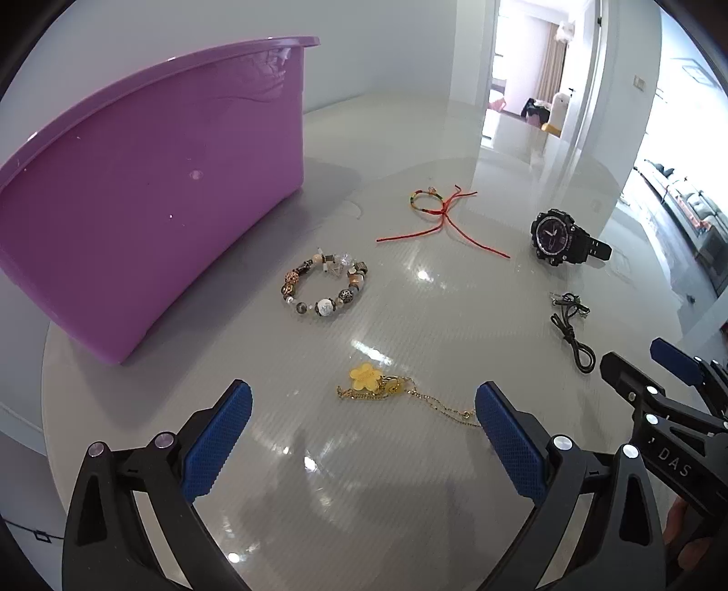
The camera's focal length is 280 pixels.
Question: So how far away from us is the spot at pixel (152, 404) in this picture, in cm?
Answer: 14.9 cm

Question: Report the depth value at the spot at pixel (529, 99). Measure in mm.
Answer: 2837 mm

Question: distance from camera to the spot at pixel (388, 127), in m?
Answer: 0.480 m

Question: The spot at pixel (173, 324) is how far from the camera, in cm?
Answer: 19.2 cm

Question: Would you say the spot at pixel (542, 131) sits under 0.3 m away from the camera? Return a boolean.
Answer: False

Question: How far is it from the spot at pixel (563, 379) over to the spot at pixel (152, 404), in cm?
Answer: 30.0 cm

